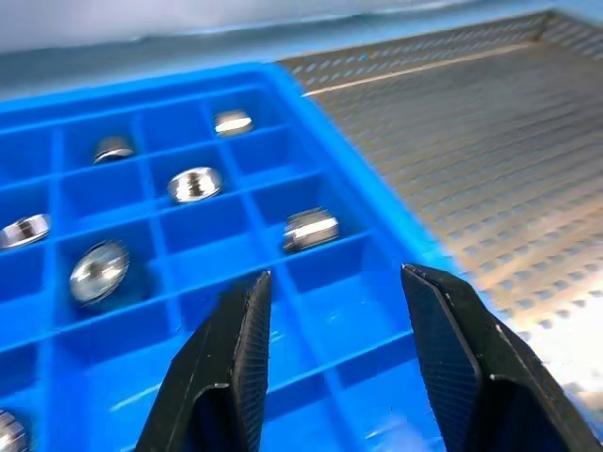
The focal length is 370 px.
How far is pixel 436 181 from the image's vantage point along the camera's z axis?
293 millimetres

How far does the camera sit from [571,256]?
0.798 feet

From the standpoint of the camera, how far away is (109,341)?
165 mm

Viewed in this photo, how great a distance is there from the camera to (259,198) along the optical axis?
0.218 meters

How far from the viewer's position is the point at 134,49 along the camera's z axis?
0.412 m

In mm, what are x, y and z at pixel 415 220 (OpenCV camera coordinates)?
(52, -4, 171)

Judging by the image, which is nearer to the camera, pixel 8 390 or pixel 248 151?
pixel 8 390

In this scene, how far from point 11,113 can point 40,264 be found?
121mm

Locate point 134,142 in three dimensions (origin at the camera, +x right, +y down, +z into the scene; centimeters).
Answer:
(-11.5, -5.9, 25.1)

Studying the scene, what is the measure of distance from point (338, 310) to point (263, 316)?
110mm

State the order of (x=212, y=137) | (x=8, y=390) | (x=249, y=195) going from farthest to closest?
(x=212, y=137) > (x=249, y=195) > (x=8, y=390)

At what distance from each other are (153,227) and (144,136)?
95mm

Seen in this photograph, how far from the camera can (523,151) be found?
12.80 inches

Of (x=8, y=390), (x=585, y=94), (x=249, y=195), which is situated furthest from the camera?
(x=585, y=94)

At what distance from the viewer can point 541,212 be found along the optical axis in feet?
0.898

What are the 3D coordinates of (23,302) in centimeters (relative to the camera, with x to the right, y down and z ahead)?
(-14.7, 3.9, 19.2)

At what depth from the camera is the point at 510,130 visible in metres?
0.347

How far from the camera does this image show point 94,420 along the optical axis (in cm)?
15.5

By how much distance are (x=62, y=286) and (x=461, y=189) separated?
269mm

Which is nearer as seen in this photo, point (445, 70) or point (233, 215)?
point (233, 215)

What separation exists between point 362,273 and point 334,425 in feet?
0.273

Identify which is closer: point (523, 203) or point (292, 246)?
point (292, 246)

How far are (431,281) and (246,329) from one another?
0.143 ft
